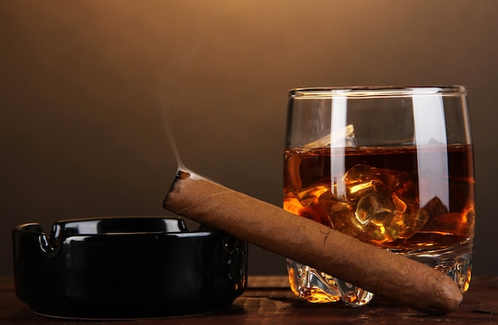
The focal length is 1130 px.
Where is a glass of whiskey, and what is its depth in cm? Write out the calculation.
Position in the image: (382, 176)
Edge pixels: (339, 87), (461, 291)
Apparent size = √((461 − 339)² + (291 − 87)²) = 238 px
Physical size ≈ 10.9 cm
Distance from the camera = focal length × physical size / apparent size = 1130 × 10.9 / 238 = 51.8 cm
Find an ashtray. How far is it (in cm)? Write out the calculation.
Position in the image: (127, 268)
Edge pixels: (14, 266), (247, 269)
Apparent size = √((247 − 14)² + (269 − 266)²) = 233 px
Physical size ≈ 9.9 cm
Distance from the camera = focal length × physical size / apparent size = 1130 × 9.9 / 233 = 48.0 cm
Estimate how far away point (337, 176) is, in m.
0.517
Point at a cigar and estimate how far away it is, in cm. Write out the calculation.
Position in the image: (313, 244)
Edge pixels: (170, 189), (459, 303)
Apparent size = √((459 − 170)² + (303 − 189)²) = 311 px
Physical size ≈ 13.5 cm
Distance from the camera = focal length × physical size / apparent size = 1130 × 13.5 / 311 = 49.1 cm
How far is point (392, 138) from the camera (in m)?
0.518
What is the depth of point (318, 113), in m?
0.527
